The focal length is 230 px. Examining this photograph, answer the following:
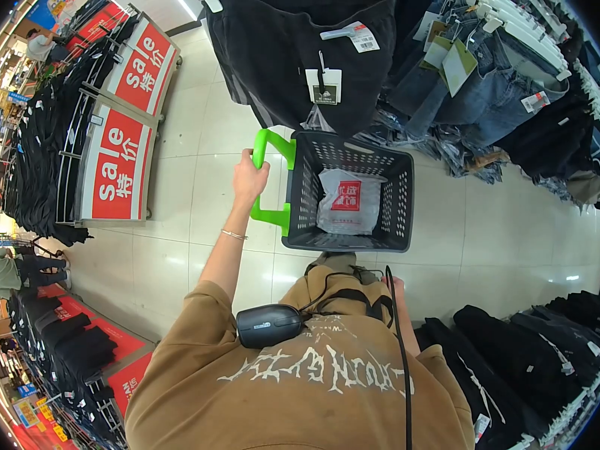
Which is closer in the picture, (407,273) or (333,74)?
(333,74)

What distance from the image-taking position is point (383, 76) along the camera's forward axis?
1.282 feet

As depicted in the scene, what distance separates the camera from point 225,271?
0.381 meters

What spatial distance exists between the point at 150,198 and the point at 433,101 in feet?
5.299

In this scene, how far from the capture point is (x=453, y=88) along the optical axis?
369 millimetres

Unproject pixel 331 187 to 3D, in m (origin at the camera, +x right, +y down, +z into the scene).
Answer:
(0.144, -0.171, 1.043)

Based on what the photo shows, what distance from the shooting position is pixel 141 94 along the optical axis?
3.279ft

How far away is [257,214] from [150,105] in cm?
129.0

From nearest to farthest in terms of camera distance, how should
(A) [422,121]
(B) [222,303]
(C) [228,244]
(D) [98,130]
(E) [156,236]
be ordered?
(B) [222,303] < (C) [228,244] < (A) [422,121] < (D) [98,130] < (E) [156,236]

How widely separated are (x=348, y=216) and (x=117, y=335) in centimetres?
183.7

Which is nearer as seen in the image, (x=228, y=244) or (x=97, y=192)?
(x=228, y=244)

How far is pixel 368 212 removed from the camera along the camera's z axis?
1097 millimetres

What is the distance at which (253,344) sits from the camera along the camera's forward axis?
0.305 meters

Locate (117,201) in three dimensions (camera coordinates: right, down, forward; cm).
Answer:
(-101.0, -13.5, 98.1)

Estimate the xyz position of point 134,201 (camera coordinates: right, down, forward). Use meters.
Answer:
(-0.992, -0.144, 1.128)

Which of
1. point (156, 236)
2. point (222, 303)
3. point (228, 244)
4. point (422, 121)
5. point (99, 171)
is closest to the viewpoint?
point (222, 303)

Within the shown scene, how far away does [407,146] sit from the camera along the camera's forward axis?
105.9cm

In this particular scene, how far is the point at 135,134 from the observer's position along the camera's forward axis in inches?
41.05

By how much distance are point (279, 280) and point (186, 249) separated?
64.1 centimetres

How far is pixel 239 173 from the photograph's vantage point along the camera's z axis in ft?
1.449

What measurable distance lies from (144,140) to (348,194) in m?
1.255

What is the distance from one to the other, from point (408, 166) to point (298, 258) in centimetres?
80.1

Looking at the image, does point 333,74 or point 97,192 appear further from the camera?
point 97,192
